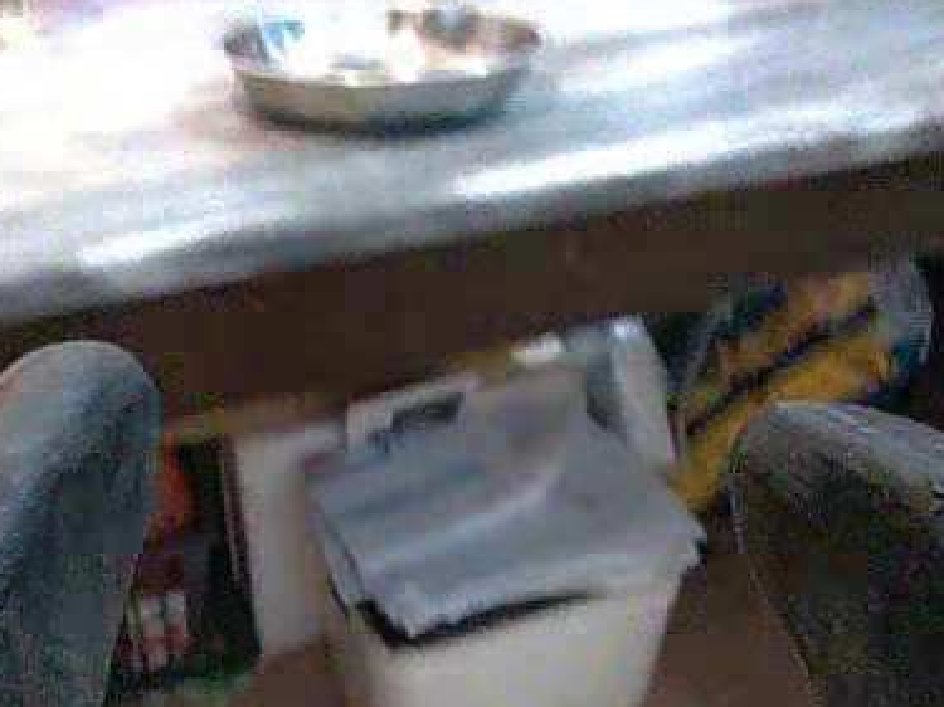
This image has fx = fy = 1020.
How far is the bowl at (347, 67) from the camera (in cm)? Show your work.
Real size ≈ 13.1 cm
Endpoints: (232, 67), (529, 67)
Size in the image = 529 − 232 = 297 px
Depth = focal length × real size / size in the image = 1020 × 13.1 / 297 = 45.0 cm
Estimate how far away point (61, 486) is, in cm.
7.5
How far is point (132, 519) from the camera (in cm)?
9.5
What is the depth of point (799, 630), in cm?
9.3
